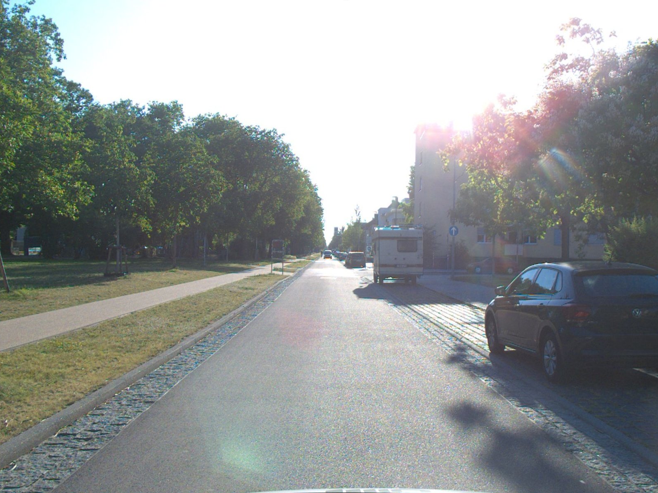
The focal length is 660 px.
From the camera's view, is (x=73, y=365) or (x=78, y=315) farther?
(x=78, y=315)

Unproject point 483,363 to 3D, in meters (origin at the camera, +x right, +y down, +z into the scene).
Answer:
(2.26, 1.64, 9.71)

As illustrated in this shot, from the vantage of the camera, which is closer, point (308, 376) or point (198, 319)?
point (308, 376)

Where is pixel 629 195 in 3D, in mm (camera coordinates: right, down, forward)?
(6826, -1111, 14939)

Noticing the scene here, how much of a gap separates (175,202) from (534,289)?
27401mm

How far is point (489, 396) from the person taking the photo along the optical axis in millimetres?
7365

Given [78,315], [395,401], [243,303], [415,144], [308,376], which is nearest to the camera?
[395,401]

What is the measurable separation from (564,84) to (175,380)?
11756 millimetres

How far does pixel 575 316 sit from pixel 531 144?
852 cm

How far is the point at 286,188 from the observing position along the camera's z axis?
214ft

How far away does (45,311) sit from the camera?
1490 centimetres

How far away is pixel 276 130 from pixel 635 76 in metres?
54.0

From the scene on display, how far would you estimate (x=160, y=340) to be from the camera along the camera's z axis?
37.7ft

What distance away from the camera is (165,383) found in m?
7.89

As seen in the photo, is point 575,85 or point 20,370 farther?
point 575,85

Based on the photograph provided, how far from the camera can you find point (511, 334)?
32.2ft

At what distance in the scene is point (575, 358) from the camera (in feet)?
26.0

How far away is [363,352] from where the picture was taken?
10278 millimetres

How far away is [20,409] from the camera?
627cm

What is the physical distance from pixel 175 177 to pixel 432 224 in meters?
39.4

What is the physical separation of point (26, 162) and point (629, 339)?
43.8m

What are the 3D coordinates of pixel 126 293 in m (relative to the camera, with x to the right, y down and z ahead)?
(-6.29, 1.41, 20.79)

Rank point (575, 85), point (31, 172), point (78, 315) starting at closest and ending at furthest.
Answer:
point (78, 315), point (575, 85), point (31, 172)
